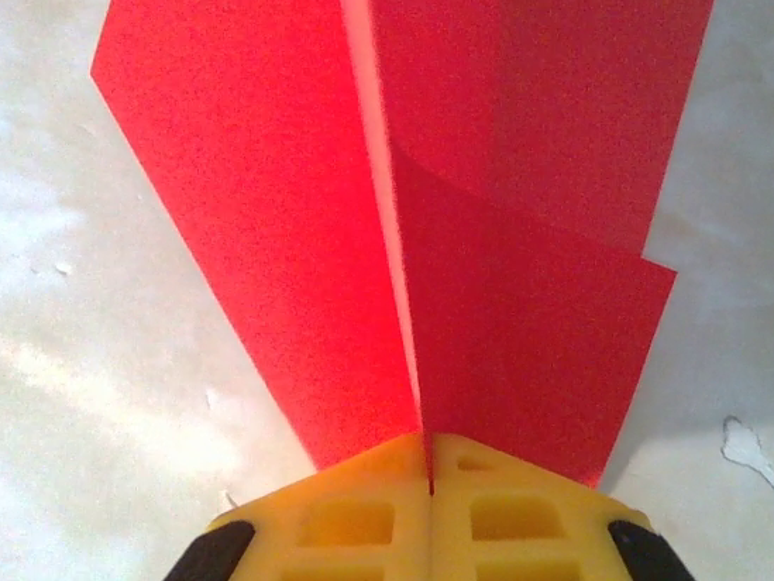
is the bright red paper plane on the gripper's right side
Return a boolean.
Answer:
false
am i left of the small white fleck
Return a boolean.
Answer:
true
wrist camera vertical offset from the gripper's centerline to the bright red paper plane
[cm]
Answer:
up by 4.5cm
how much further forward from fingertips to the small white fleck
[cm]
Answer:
0.7cm
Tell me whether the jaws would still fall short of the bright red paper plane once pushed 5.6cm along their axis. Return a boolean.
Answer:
false
